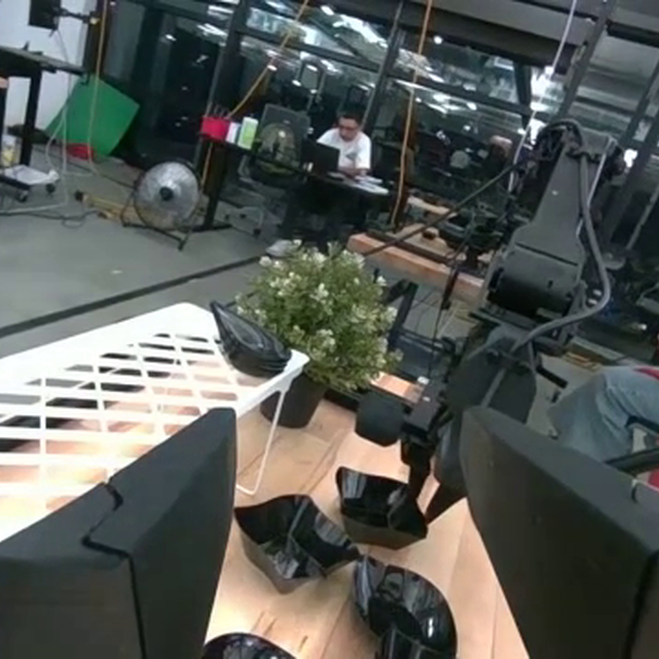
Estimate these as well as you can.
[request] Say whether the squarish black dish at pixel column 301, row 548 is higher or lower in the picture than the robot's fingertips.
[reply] Lower.
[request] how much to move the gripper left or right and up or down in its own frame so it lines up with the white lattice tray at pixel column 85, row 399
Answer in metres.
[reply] Left by 0.150 m and down by 0.115 m.
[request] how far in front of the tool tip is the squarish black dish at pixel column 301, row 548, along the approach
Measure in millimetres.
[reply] 307 mm.
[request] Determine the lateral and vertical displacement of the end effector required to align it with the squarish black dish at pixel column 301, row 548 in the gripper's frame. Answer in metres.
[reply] Left by 0.010 m and down by 0.279 m.
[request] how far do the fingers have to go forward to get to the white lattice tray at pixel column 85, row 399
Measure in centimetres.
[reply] 25.1 cm.
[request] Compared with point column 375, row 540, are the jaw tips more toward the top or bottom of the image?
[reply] Top.
